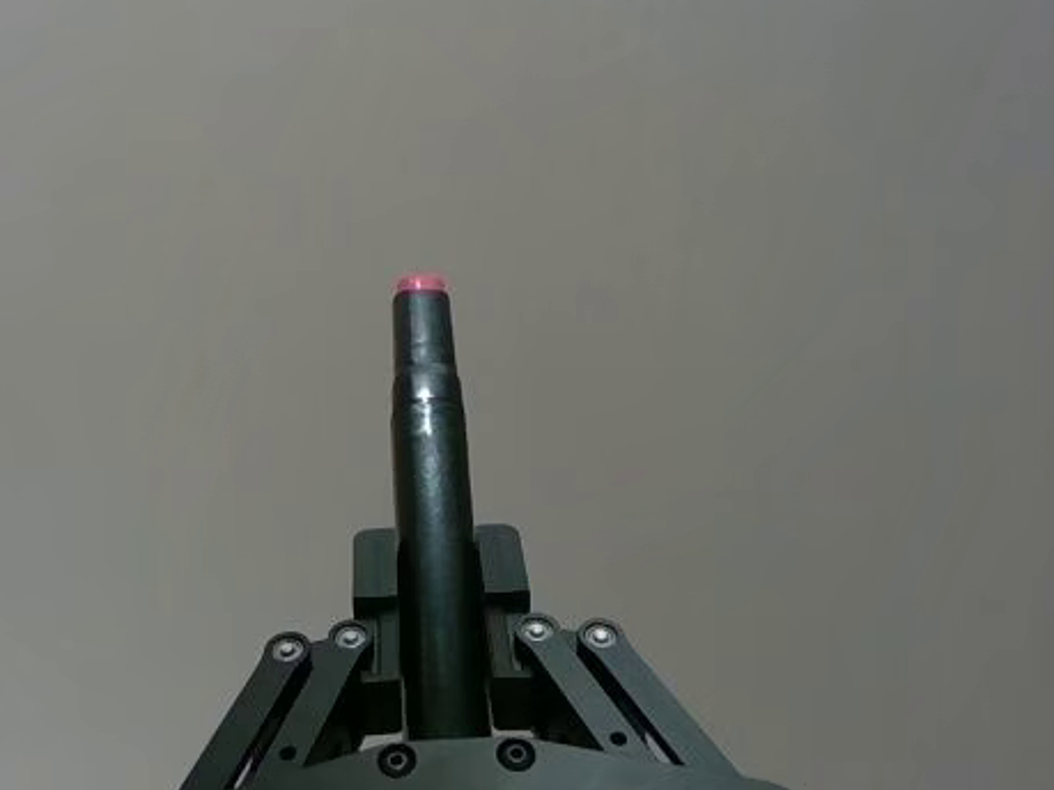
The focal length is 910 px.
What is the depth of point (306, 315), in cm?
32.1
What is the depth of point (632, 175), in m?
0.28
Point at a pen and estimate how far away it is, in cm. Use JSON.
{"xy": [432, 444], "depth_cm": 16.0}
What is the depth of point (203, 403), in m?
0.34
